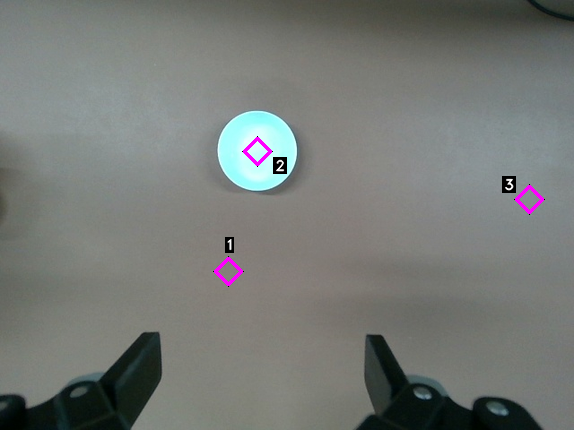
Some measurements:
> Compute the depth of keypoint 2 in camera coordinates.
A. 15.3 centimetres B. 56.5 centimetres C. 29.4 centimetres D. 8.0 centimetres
B
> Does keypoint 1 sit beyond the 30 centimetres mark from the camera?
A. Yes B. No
A
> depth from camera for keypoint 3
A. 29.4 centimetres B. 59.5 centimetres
B
